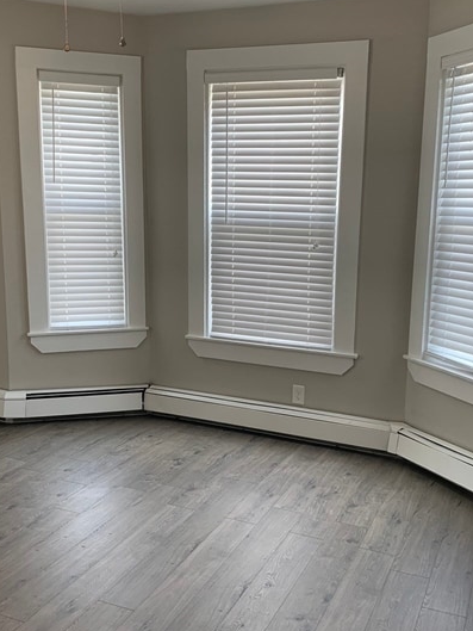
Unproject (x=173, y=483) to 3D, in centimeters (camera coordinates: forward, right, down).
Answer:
(345, -33, 88)

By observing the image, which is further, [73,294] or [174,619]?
[73,294]

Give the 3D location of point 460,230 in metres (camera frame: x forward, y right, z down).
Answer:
(3.37, 1.14, -0.43)

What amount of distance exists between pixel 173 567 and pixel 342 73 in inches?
107

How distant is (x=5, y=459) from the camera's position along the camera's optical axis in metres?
3.72

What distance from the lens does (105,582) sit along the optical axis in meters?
2.57

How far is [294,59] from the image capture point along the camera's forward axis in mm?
3773

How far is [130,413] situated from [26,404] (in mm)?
678

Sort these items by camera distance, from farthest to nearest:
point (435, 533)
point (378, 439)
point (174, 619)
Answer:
point (378, 439) → point (435, 533) → point (174, 619)

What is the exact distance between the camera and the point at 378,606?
247 centimetres

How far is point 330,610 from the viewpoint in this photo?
2.44 m

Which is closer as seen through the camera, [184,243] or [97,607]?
[97,607]

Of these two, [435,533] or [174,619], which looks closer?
[174,619]

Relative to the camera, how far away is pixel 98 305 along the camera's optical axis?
434cm

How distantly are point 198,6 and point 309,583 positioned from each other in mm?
3191

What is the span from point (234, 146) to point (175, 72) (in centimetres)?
61

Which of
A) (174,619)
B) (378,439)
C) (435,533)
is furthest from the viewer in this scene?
(378,439)

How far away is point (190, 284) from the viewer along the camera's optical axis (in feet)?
14.0

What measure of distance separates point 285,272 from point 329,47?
1300 mm

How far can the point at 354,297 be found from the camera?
12.6ft

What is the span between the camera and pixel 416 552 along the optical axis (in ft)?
9.34

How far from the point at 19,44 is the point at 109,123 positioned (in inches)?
26.7

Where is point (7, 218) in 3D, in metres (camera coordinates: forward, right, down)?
(4.10, -1.43, -0.60)
